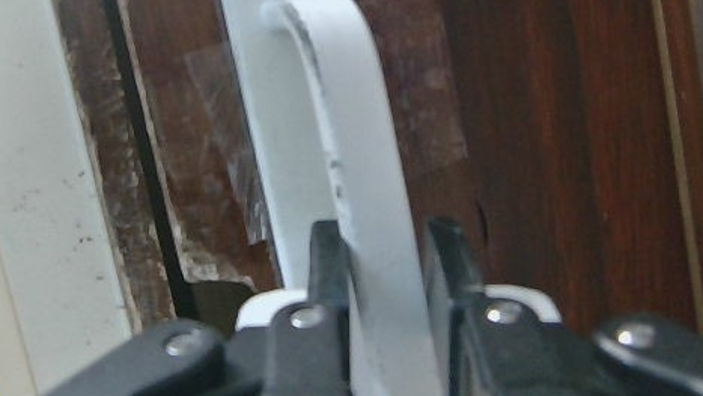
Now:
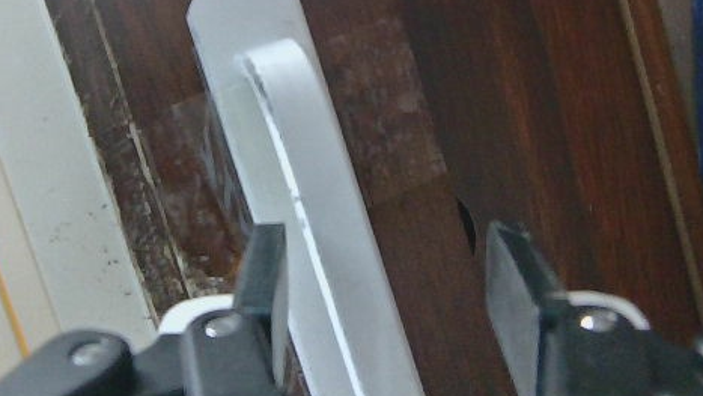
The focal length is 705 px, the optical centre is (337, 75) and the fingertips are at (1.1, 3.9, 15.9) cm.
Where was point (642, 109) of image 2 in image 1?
[664, 116]
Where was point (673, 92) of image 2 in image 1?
[697, 101]
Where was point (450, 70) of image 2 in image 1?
[478, 52]
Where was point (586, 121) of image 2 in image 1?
[609, 123]
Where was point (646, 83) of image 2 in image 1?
[671, 89]
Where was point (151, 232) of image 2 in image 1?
[136, 207]
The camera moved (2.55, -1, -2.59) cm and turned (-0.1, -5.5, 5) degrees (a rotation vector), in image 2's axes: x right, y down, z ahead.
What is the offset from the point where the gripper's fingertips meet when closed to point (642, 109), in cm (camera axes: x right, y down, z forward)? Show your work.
In image 1: (664, 116)
Lens distortion: small
Without the rotation = (664, 116) rotated by (0.1, 5.5, -5) degrees = (753, 84)
Parallax in x = 753 − 642 = 111 px
Pixels from centre = 753 − 337 = 416 px
Depth = (focal length × move right − pixels from centre × move ahead) / parallax = (705 × 2.55 − 416 × (-2.59)) / 111 = (1797.75 − (-1077.44)) / 111 = 2875.19 / 111 = 25.9 cm
Right of the camera = (x − centre x) × depth / focal length = (642 − 337) × 25.9 / 705 = 11.2 cm
Down from the camera = (y − centre y) × depth / focal length = (109 − 75) × 25.9 / 705 = 1.2 cm
Offset = (right, down, depth) − fingertips = (11.2, 1.2, 25.9) − (1.1, 3.9, 15.9) = (10.1, -2.7, 10.0) cm
Would the fingertips close on that exact spot? no
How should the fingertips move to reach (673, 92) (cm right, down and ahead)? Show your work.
In image 1: (697, 101)
Lens distortion: small
Without the rotation = (697, 101) rotated by (0.1, 5.5, -5) degrees = (788, 65)
Parallax in x = 788 − 673 = 115 px
Pixels from centre = 788 − 337 = 451 px
Depth = (focal length × move right − pixels from centre × move ahead) / parallax = (705 × 2.55 − 451 × (-2.59)) / 115 = (1797.75 − (-1168.09)) / 115 = 2965.84 / 115 = 25.8 cm
Right of the camera = (x − centre x) × depth / focal length = (673 − 337) × 25.8 / 705 = 12.3 cm
Down from the camera = (y − centre y) × depth / focal length = (92 − 75) × 25.8 / 705 = 0.6 cm
Offset = (right, down, depth) − fingertips = (12.3, 0.6, 25.8) − (1.1, 3.9, 15.9) = (11.2, -3.3, 9.9) cm
Would the fingertips close on that exact spot? no
